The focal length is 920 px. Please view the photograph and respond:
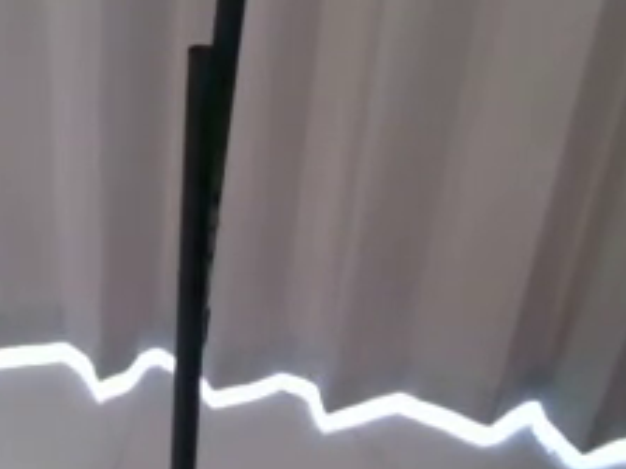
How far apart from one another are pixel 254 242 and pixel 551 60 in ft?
1.710

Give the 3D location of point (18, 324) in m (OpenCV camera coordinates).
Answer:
(-0.512, 0.157, 1.545)

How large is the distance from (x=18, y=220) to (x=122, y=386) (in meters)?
0.325

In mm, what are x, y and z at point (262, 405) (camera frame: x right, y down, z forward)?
(-81, 281, 1467)

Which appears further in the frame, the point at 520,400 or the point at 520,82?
the point at 520,400

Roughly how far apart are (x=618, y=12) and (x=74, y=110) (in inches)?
30.88

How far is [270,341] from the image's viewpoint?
5.161ft

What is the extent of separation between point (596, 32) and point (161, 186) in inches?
26.22

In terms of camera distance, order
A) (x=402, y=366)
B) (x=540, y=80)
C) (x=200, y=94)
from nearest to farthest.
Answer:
(x=200, y=94), (x=540, y=80), (x=402, y=366)

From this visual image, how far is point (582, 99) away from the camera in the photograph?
137.2 cm

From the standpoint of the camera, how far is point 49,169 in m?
1.453

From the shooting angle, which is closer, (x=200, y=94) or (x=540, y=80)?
(x=200, y=94)

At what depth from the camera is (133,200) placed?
1461 mm

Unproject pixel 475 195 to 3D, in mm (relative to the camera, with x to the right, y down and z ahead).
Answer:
(250, -56, 1449)

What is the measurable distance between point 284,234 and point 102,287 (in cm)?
31.7

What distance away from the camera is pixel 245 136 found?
1405 millimetres

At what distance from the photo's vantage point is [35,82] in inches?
54.41

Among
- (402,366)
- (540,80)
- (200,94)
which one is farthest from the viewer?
(402,366)

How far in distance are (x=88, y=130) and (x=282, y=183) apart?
309 mm

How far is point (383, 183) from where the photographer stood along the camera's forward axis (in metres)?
1.434

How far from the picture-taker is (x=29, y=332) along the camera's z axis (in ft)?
5.046

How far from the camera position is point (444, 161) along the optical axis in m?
1.432
